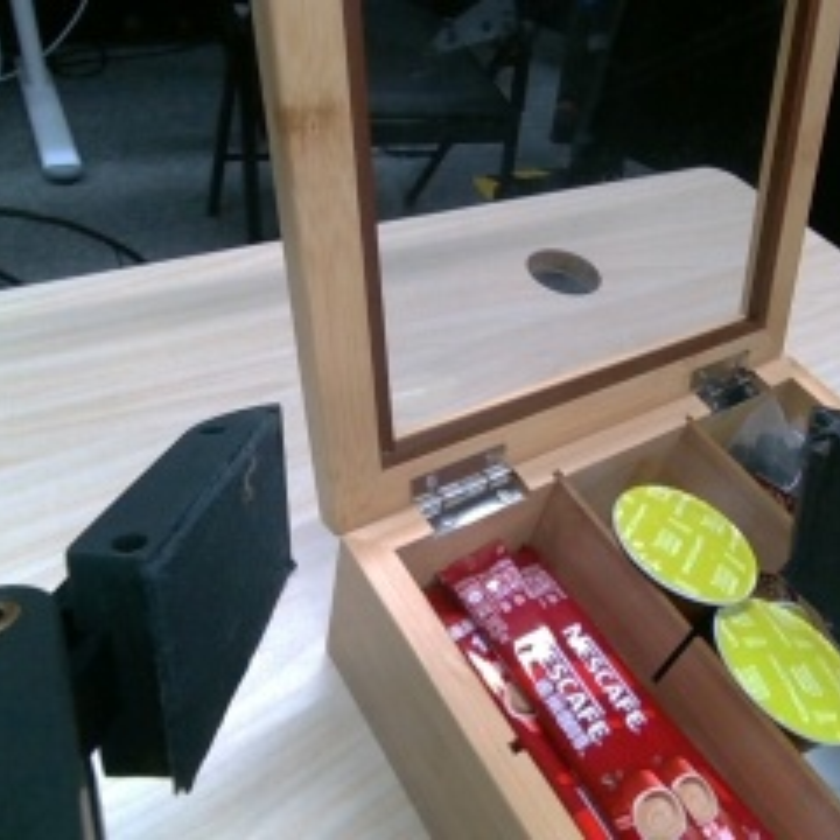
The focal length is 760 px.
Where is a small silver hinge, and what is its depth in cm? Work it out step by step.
Pixel: (470, 488)
Edge pixels: (455, 463), (477, 514)
Apparent size = √((477 − 455)² + (514 − 463)²) = 56 px
Actual size ≈ 1.9 cm
Distance from the camera = focal length × actual size ÷ apparent size = 760 × 1.9 ÷ 56 = 25.8 cm
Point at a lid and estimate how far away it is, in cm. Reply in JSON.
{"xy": [467, 362], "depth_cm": 24.9}
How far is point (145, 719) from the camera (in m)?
0.074
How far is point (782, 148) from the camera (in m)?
0.298
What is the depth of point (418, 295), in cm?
23.0
